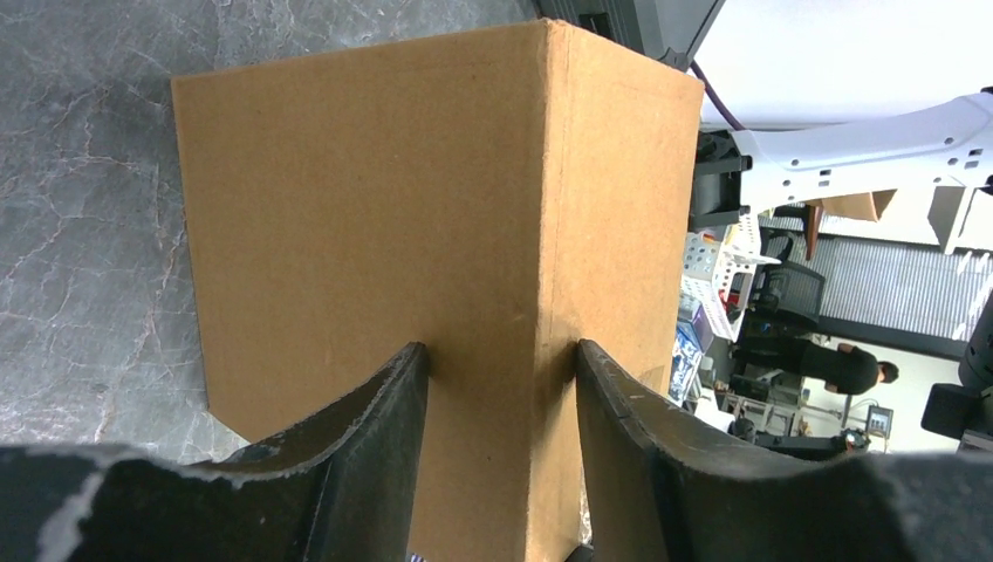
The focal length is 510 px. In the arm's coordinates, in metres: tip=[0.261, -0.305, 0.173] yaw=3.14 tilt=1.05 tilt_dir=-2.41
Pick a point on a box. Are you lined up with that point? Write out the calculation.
Box: pixel (436, 180)
Spot straight below the gripper: (230, 267)
Offset right in the picture ≈ -0.018 m (measured parallel to the ground, though from here the point appears right of the landing spot)
Offset up in the picture ≈ 0.048 m
Picture right, in the arm's axes = (cos(yaw), sin(yaw)) = (cos(3.14), sin(3.14)) = (-1.000, 0.002)
Picture up, in the arm's axes = (-sin(yaw), cos(yaw)) = (-0.002, -1.000)
Move = offset right · picture right + offset up · picture up = -0.018 · (-1.000, 0.002) + 0.048 · (-0.002, -1.000) = (0.018, -0.048) m
Target = tip + move = (0.261, -0.305) + (0.018, -0.048) = (0.279, -0.353) m
Length of the move = √(0.018² + (-0.048)²) = 0.051 m
Lined up (within 0.02 m)? 0.051 ≥ 0.02, so no
